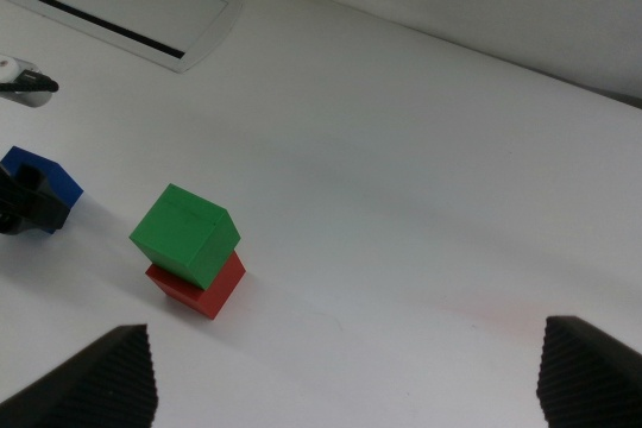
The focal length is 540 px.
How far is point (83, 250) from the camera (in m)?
0.490
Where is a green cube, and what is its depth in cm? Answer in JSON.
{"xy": [186, 237], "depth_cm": 38.4}
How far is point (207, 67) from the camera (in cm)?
58.5
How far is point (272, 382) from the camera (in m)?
0.428
